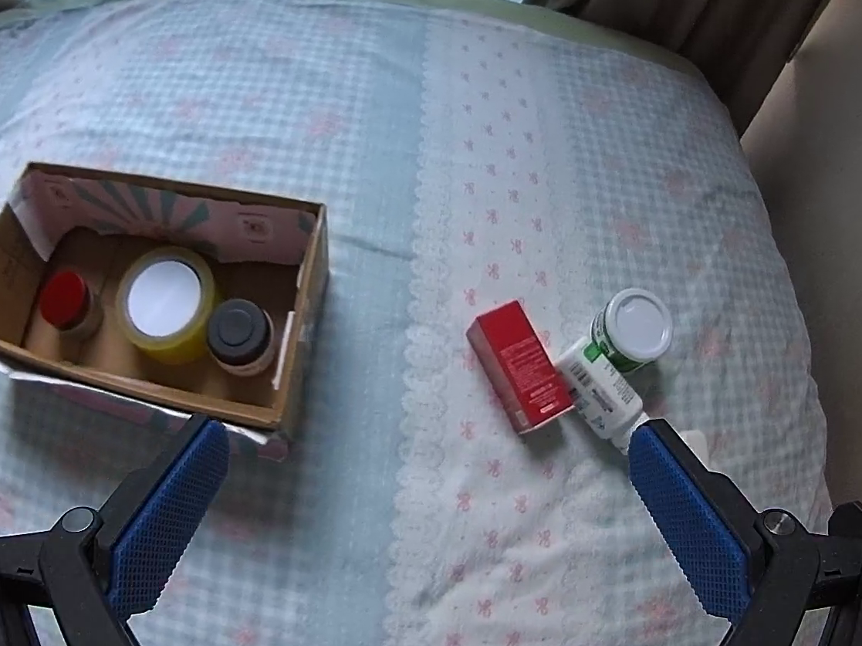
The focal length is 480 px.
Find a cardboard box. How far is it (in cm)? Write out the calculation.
Location: (527, 383)
Edge pixels: (490, 311), (547, 421)
Apparent size = √((547 - 490)² + (421 - 311)²) = 124 px
Physical size ≈ 10.2 cm
Depth = focal length · physical size / apparent size = 480 · 10.2 / 124 = 39.5 cm
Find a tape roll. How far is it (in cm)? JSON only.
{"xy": [167, 292], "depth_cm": 35.2}
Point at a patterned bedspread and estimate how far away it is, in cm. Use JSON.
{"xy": [441, 612], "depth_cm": 30.8}
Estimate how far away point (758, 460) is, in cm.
38.8
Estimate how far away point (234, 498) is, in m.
0.328
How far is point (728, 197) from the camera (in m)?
0.548
